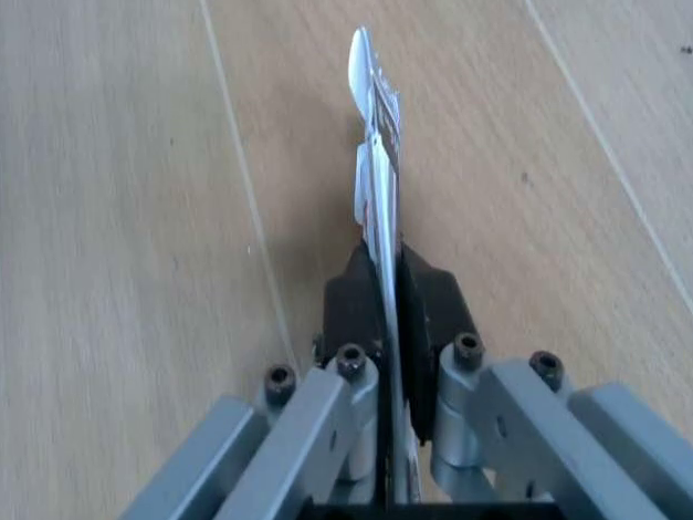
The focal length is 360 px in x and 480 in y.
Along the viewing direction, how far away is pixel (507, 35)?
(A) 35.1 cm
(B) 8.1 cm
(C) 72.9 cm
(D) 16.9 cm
(D)
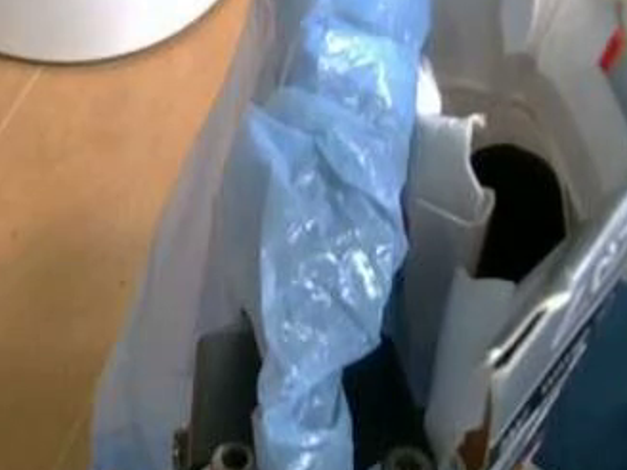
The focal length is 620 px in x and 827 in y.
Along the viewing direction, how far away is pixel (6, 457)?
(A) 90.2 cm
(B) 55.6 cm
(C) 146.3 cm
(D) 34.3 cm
(D)
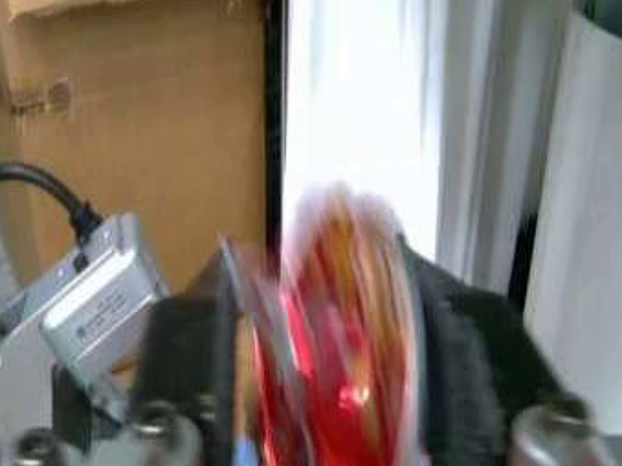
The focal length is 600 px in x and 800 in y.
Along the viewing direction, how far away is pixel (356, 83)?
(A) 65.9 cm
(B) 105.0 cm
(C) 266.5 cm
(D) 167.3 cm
(A)
